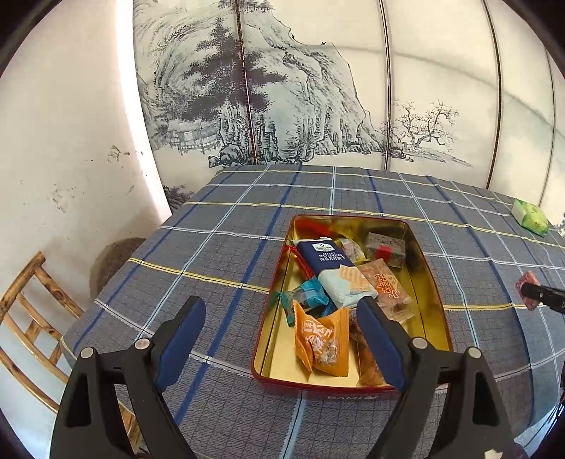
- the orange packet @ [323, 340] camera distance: 171 mm.
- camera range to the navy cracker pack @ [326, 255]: 262 mm.
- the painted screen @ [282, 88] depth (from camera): 608 mm.
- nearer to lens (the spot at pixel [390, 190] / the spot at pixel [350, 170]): The spot at pixel [390, 190].
